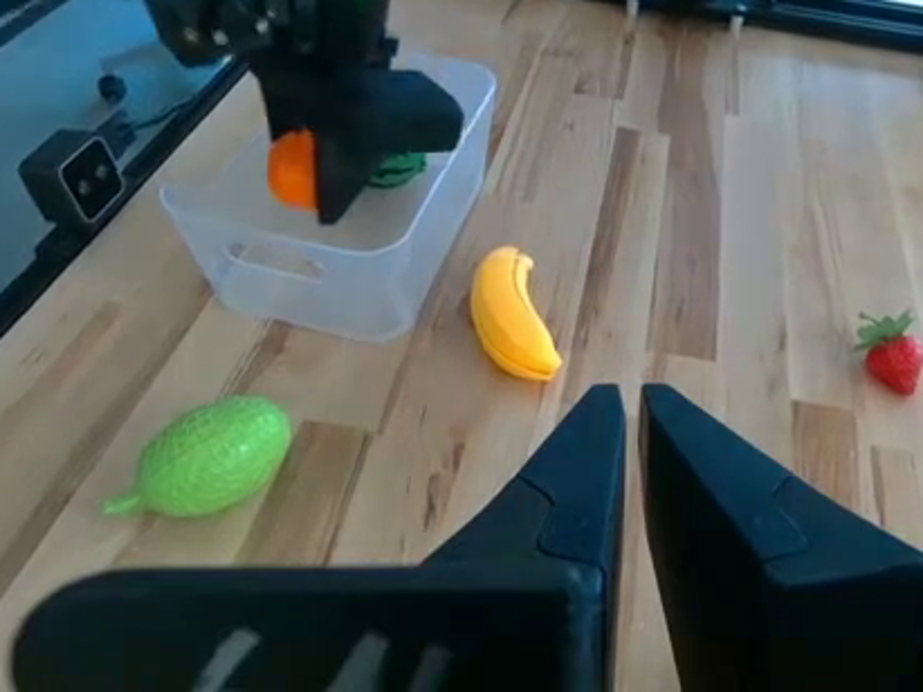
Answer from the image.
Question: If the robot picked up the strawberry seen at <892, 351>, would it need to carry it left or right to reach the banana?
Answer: left

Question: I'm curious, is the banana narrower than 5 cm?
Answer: Yes

